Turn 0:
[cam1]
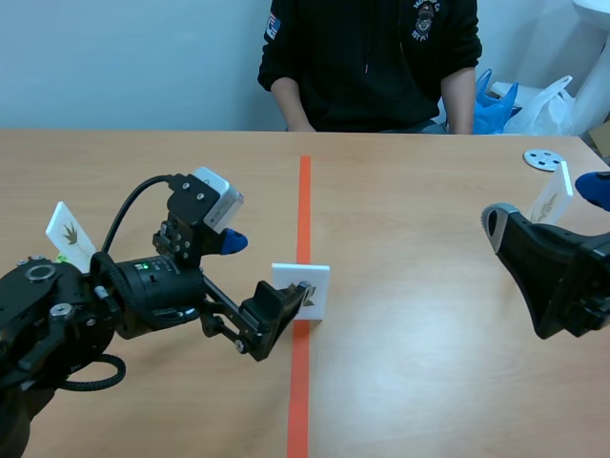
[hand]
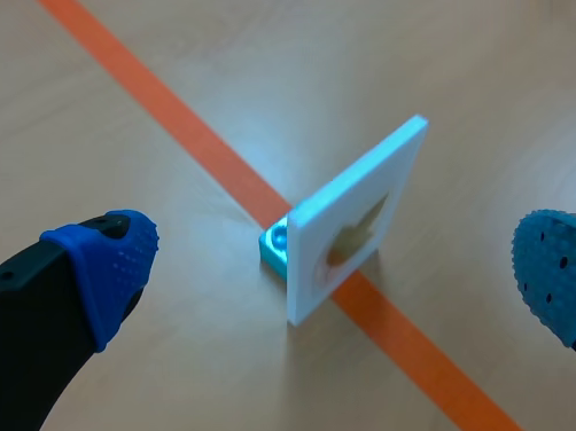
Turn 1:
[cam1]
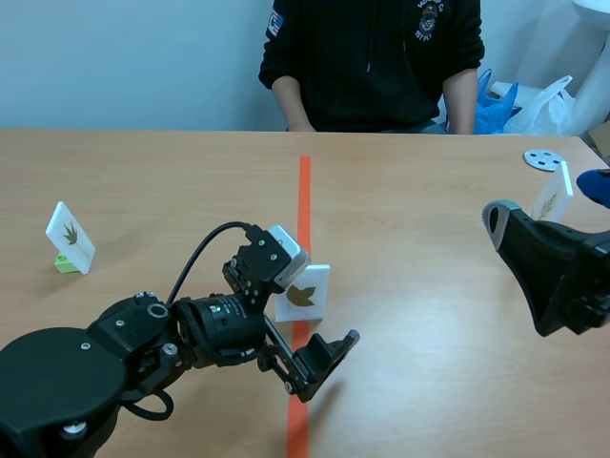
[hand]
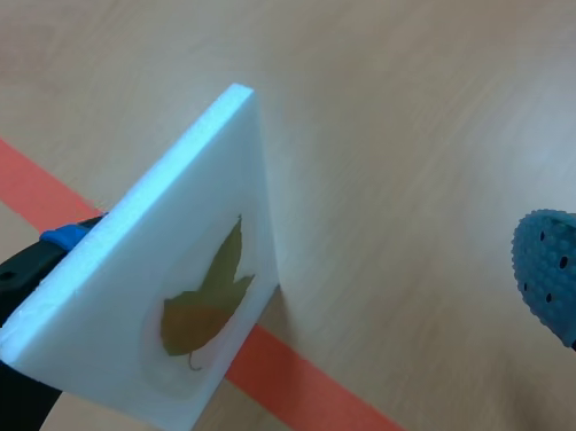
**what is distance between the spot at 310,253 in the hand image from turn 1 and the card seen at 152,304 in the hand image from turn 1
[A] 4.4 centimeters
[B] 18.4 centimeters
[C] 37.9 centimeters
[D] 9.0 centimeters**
[D]

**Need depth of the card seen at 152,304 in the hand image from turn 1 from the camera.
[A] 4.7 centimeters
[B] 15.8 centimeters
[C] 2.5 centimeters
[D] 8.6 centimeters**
[D]

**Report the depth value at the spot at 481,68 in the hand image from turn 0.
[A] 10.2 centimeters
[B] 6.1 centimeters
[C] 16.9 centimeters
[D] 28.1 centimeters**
[D]

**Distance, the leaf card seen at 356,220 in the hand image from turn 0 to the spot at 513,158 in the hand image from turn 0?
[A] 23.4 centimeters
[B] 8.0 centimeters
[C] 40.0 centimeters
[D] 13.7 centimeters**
[D]

